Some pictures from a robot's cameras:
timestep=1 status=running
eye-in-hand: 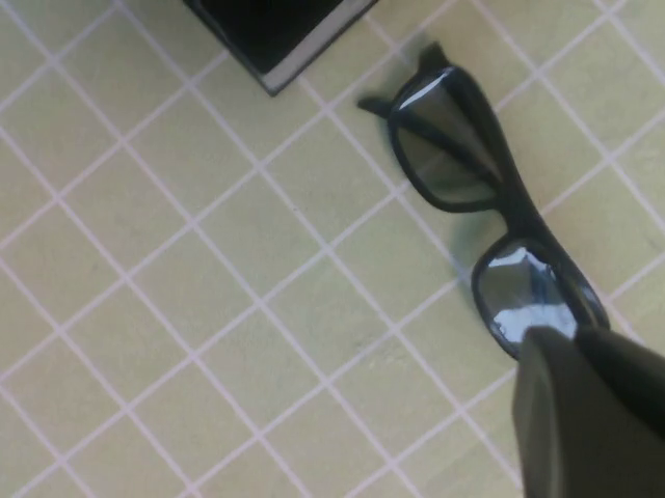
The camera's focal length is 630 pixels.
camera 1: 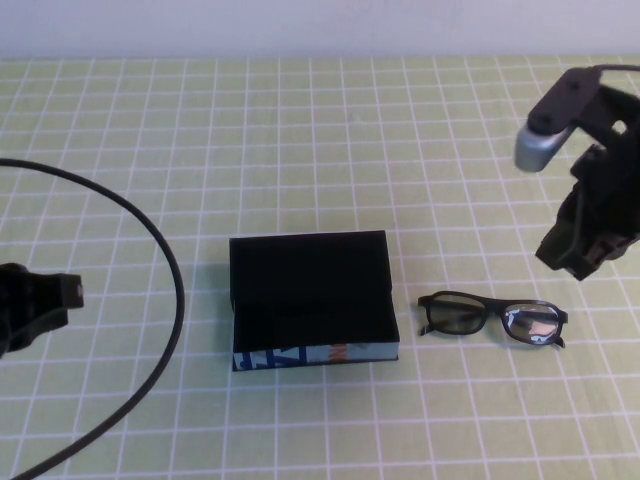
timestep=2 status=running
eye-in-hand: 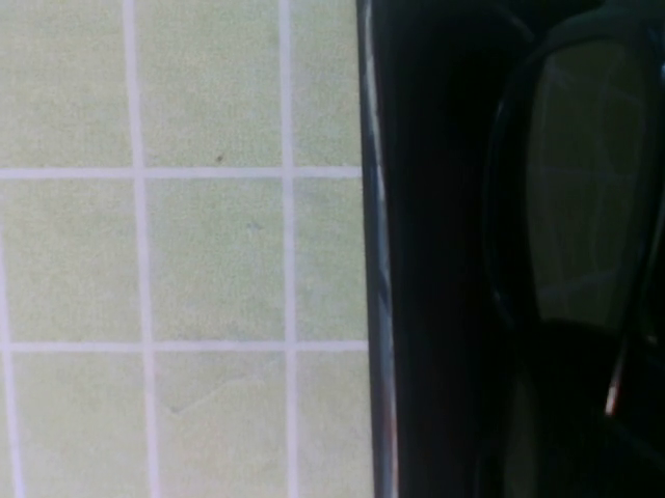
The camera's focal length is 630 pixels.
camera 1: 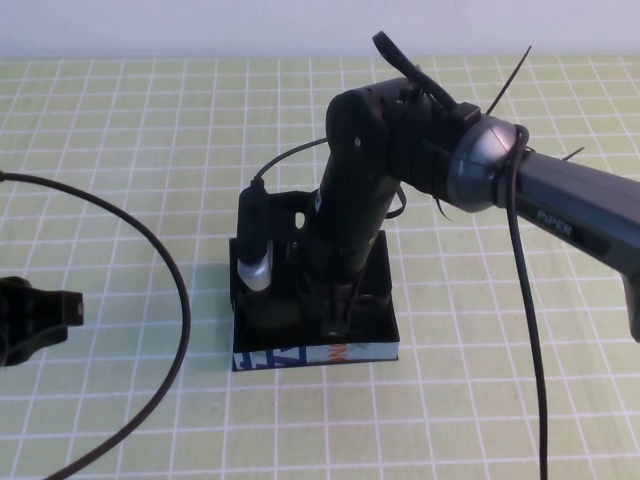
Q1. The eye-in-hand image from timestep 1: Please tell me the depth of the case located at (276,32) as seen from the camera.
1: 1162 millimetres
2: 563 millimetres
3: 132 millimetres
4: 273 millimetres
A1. 4: 273 millimetres

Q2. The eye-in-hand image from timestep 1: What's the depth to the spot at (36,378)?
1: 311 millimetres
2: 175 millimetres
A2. 1: 311 millimetres

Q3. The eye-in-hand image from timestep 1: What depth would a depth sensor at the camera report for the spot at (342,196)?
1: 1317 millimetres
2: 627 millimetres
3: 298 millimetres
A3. 3: 298 millimetres

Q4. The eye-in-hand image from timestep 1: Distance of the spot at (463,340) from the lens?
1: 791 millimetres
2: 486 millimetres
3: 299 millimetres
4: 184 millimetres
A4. 3: 299 millimetres

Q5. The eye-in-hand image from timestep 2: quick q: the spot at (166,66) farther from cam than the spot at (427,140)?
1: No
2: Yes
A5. 2: Yes

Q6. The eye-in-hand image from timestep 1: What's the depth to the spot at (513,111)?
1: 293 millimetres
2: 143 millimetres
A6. 1: 293 millimetres

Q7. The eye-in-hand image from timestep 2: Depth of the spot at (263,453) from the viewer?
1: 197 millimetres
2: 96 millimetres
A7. 1: 197 millimetres

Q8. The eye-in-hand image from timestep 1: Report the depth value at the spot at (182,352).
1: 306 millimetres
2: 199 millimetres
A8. 1: 306 millimetres

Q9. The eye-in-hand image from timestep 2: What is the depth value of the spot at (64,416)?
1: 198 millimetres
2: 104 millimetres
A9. 1: 198 millimetres

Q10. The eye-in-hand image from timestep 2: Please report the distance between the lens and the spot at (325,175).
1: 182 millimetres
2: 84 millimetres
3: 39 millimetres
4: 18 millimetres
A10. 1: 182 millimetres

